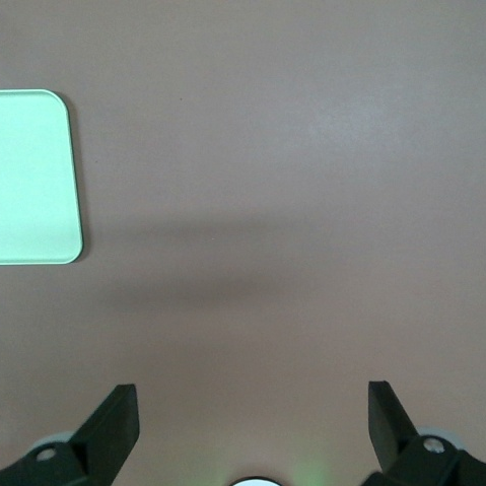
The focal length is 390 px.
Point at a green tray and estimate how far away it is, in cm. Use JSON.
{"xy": [14, 182], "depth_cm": 61.0}
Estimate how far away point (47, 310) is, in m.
0.658
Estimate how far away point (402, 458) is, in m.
0.103
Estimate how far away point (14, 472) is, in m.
0.100
